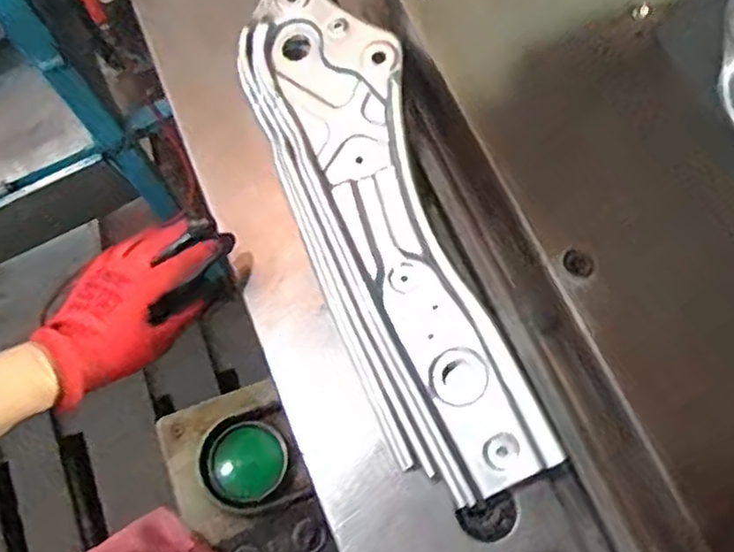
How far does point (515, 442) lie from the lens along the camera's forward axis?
1.554 ft

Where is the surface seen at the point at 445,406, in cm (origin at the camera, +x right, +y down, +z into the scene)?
(5.7, 9.4, 49.4)

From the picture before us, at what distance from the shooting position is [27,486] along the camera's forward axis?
1483mm

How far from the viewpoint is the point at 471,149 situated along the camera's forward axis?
570 millimetres

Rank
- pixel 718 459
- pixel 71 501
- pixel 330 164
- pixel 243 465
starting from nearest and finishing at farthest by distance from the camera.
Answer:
pixel 718 459
pixel 330 164
pixel 243 465
pixel 71 501

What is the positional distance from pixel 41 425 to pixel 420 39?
1331 millimetres

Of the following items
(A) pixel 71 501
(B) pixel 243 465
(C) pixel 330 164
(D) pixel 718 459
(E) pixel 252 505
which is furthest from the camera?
(A) pixel 71 501

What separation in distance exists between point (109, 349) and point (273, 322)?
0.449 feet

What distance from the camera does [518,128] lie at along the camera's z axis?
20.04 inches

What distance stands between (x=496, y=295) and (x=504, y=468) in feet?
0.493

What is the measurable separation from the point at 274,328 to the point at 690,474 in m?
0.329

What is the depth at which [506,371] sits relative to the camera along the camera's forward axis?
0.489 m

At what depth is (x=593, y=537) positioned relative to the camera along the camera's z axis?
55.4cm

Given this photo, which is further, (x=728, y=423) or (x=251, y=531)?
(x=251, y=531)

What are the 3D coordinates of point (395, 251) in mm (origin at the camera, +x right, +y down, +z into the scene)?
(22, -19, 521)

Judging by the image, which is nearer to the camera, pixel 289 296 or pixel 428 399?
pixel 428 399

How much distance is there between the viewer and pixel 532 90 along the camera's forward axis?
502 millimetres

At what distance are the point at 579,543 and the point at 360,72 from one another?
0.420 meters

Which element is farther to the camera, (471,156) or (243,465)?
(243,465)

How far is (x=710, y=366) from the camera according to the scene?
46.8 cm

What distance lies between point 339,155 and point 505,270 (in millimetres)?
165

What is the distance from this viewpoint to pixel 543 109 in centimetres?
50.4

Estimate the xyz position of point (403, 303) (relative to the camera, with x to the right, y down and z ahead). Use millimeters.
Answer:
(28, 21, 516)
